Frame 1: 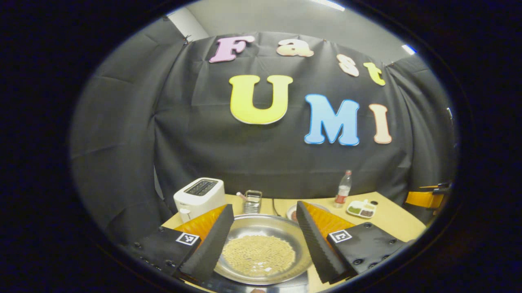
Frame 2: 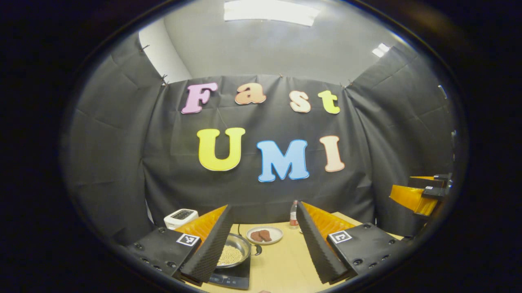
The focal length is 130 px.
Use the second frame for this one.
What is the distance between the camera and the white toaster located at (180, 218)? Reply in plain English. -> 0.501 meters, roughly.
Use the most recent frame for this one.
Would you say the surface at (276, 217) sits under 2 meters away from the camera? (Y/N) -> Y
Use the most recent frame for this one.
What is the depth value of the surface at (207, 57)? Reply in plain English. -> 1.887 meters, roughly.
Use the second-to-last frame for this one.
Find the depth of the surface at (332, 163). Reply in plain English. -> I'd say 0.682 meters.
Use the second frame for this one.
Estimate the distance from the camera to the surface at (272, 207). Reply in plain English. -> About 0.848 meters from the camera.
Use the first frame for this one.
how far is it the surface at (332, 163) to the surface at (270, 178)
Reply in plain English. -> They're about 0.380 meters apart.
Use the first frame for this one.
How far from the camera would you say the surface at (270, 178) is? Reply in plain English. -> 0.708 meters.
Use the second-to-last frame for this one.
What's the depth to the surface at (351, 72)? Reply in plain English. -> 0.639 meters.
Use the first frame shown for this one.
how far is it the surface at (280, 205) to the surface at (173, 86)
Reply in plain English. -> Roughly 1.110 meters in a straight line.
